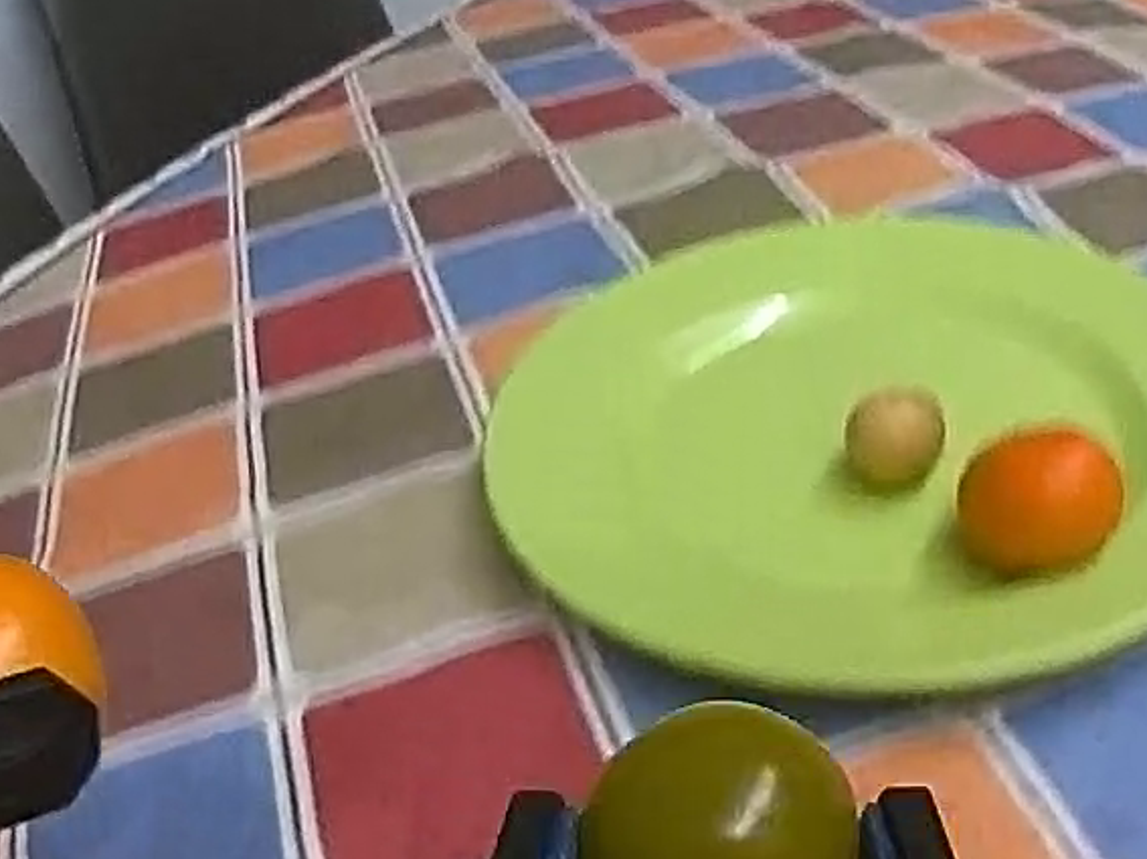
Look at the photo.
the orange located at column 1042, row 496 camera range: 28 centimeters.
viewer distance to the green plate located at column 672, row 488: 35 centimeters.
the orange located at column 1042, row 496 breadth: 4 centimeters.
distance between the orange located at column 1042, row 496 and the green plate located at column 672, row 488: 11 centimeters.
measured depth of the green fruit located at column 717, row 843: 11 centimeters.
